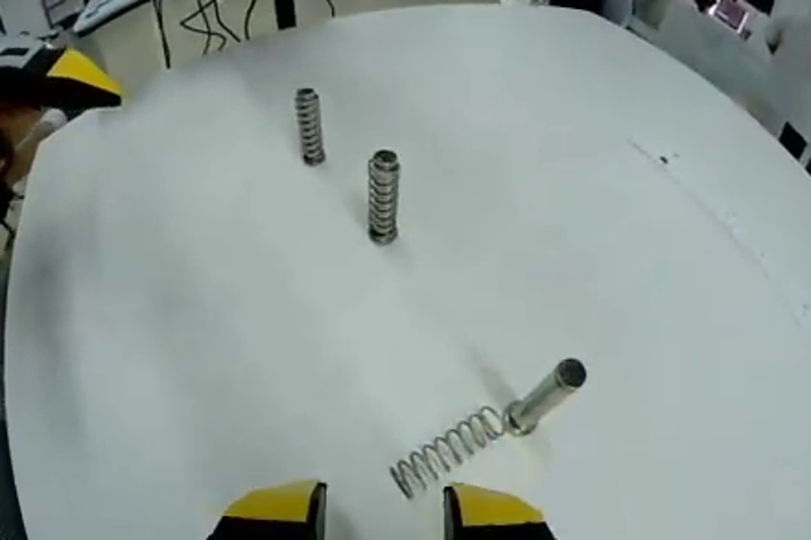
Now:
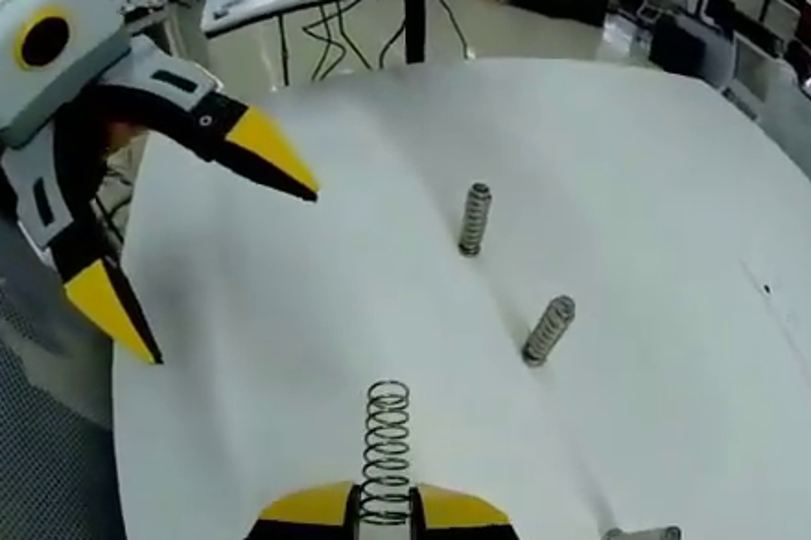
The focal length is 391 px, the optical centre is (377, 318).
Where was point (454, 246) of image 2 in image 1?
[299, 159]
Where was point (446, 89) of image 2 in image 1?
[307, 44]
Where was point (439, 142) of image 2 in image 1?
[293, 86]
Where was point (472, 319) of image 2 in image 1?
[318, 220]
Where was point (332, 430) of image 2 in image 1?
[179, 350]
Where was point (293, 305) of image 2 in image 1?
[147, 245]
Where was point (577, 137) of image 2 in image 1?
[439, 60]
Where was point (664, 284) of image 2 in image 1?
[541, 164]
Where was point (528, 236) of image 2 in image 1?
[379, 142]
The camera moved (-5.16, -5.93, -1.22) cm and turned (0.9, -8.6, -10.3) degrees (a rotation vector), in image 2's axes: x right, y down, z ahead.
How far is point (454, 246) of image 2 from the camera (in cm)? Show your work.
Match in image 1: (299, 159)
Lens distortion: too large to triangulate
Depth ≈ 28.1 cm
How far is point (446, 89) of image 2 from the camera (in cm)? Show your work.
Match in image 1: (307, 44)
Lens distortion: too large to triangulate
Depth ≈ 42.3 cm
